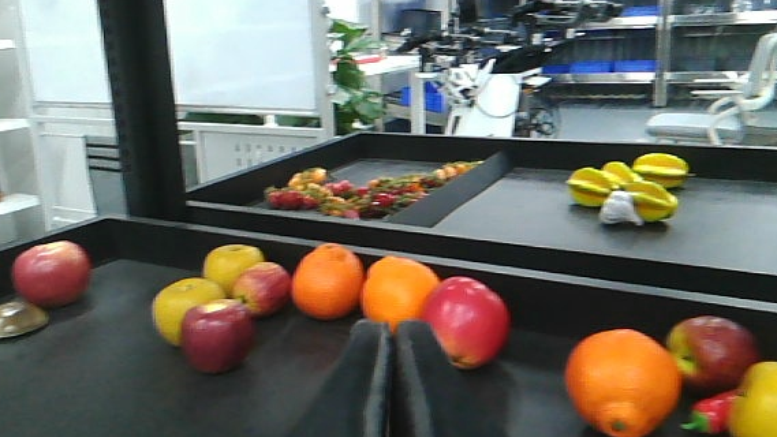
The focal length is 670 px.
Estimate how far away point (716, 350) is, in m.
0.622
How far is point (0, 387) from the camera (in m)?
0.726
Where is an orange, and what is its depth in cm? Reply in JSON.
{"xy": [622, 374], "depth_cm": 56.7}
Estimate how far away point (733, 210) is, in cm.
120.9
